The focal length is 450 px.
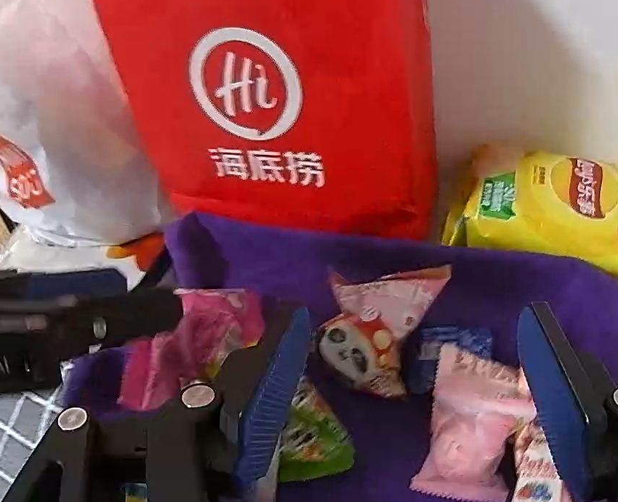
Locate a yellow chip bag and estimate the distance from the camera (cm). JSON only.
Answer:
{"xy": [564, 205], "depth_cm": 29.5}

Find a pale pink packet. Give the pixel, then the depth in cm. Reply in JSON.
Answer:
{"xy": [470, 436], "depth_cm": 21.1}

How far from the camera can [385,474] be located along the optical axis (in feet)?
0.781

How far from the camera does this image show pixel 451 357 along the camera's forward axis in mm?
252

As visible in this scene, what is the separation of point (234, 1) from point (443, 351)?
0.798 feet

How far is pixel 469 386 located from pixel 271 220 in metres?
0.201

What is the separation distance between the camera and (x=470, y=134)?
0.366 m

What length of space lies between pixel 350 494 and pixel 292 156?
0.727ft

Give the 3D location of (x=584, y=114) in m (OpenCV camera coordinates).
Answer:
(0.228, -0.113, 0.312)

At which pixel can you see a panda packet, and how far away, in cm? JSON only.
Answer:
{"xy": [358, 355], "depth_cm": 25.8}

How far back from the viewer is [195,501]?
0.059 m

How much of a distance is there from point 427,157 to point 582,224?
0.130 meters

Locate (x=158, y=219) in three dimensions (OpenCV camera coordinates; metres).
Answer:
(-0.151, -0.028, 0.429)

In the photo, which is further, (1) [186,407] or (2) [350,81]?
(2) [350,81]

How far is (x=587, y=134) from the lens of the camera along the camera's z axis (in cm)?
32.3

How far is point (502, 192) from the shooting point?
31.3cm

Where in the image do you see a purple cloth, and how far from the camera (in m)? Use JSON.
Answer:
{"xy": [499, 282], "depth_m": 0.290}

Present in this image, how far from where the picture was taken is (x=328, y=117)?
10.75 inches

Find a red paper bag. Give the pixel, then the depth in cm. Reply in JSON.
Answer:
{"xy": [275, 64], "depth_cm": 25.9}

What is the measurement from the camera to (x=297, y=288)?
349 millimetres

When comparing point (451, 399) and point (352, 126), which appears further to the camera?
point (352, 126)

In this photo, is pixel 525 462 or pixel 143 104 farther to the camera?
pixel 143 104
